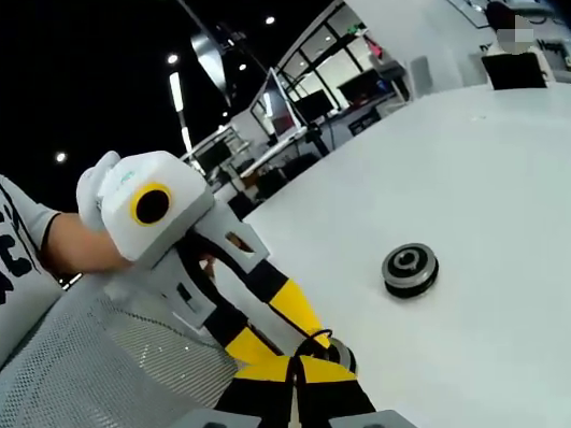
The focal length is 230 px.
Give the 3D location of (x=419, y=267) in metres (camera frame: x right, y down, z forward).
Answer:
(0.091, 0.034, 0.131)

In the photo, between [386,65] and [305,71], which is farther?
[305,71]

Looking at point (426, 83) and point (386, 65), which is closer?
point (426, 83)

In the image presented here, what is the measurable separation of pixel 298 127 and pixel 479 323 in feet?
2.28

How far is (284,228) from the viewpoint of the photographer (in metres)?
0.39

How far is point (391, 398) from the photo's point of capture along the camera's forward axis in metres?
0.08

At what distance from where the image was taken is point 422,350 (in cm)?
9.8

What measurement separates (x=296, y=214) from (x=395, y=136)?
0.33m

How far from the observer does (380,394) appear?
3.54 inches

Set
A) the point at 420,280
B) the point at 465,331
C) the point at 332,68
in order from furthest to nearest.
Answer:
the point at 332,68 > the point at 420,280 > the point at 465,331

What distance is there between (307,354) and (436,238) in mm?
144

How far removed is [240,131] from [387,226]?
504.9 cm

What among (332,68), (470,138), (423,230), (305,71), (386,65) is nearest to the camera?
(423,230)

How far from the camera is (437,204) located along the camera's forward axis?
0.20 meters

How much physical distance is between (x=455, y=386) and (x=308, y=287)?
0.17 metres

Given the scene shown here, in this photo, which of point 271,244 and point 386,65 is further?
point 386,65

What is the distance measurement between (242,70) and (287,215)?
4.16 metres

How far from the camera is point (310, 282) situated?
0.22 metres

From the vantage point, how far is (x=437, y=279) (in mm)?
133

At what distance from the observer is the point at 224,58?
49.3cm

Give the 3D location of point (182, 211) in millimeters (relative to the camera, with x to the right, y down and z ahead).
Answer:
(-68, -3, 139)

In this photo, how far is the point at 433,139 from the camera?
34.9cm

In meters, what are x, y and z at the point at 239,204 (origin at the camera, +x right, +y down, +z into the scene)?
(-0.775, -0.161, 3.759)
